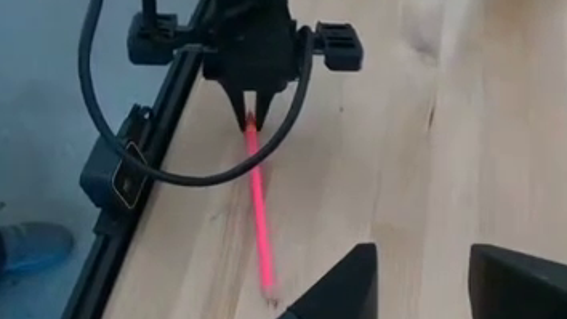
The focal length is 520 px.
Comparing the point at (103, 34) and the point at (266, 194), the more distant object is the point at (103, 34).
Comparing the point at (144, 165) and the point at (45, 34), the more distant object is the point at (45, 34).
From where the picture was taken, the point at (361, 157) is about 0.481m away.
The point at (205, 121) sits 0.512m from the camera.
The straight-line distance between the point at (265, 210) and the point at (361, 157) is 0.102m.
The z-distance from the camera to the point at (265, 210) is 0.456m.
